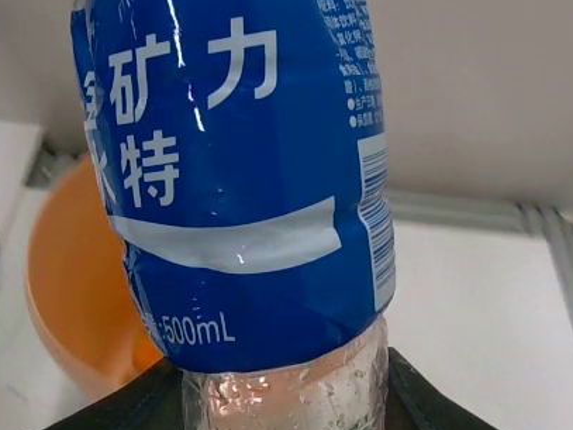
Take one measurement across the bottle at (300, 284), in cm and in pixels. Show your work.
Real size: about 5.1 cm
Edges: (135, 301), (393, 275)
Size in pixels = sqrt((393 - 135)^2 + (301 - 275)^2) = 259 px
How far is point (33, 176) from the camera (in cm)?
68.2
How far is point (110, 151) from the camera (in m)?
0.097
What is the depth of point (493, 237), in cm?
76.1
